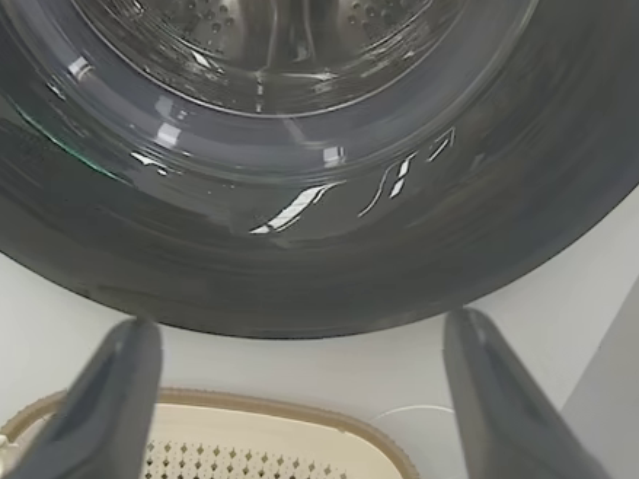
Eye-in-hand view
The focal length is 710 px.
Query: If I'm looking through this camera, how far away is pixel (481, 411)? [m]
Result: 0.087 meters
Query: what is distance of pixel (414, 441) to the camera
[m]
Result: 0.597 meters
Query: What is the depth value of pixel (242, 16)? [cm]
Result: 44.1 centimeters
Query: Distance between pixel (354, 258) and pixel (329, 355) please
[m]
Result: 0.127 meters
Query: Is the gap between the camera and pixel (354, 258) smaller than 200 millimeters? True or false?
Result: false
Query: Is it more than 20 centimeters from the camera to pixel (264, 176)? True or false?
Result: true
